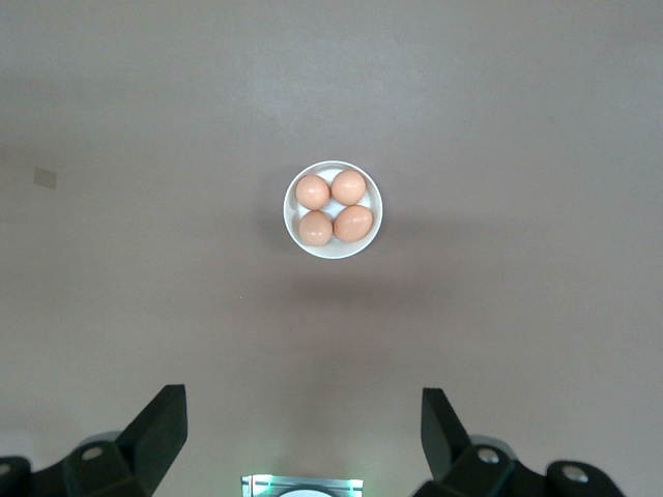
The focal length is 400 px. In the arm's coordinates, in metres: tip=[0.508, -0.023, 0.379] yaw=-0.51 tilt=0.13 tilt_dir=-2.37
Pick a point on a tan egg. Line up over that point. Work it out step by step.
Tan egg: pixel (353, 223)
Going straight down, the gripper lands at: (332, 233)
Offset right in the picture ≈ 0.026 m
Offset up in the picture ≈ 0.013 m
Picture right, in the arm's axes = (cos(yaw), sin(yaw)) = (cos(-0.51), sin(-0.51)) = (0.873, -0.488)
Picture up, in the arm's axes = (-sin(yaw), cos(yaw)) = (0.488, 0.873)
Move = offset right × picture right + offset up × picture up = 0.026 × (0.873, -0.488) + 0.013 × (0.488, 0.873) = (0.029, -0.001) m
Target = tip + move = (0.508, -0.023) + (0.029, -0.001) = (0.537, -0.024) m
Length of the move = √(0.029² + (-0.001)²) = 0.029 m
Lined up before moving (within 0.02 m)? 0.029 ≥ 0.02, so no
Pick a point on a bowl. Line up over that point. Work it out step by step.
Bowl: pixel (337, 249)
Going straight down, the gripper lands at: (332, 233)
Offset right in the picture ≈ 0.005 m
Offset up in the picture ≈ -0.021 m
Picture right, in the arm's axes = (cos(yaw), sin(yaw)) = (cos(-0.51), sin(-0.51)) = (0.873, -0.488)
Picture up, in the arm's axes = (-sin(yaw), cos(yaw)) = (0.488, 0.873)
Move = offset right × picture right + offset up × picture up = 0.005 × (0.873, -0.488) + (-0.021) × (0.488, 0.873) = (-0.006, -0.021) m
Target = tip + move = (0.508, -0.023) + (-0.006, -0.021) = (0.502, -0.044) m
Length of the move = √((-0.006)² + (-0.021)²) = 0.022 m
Lined up before moving (within 0.02 m)? 0.022 ≥ 0.02, so no
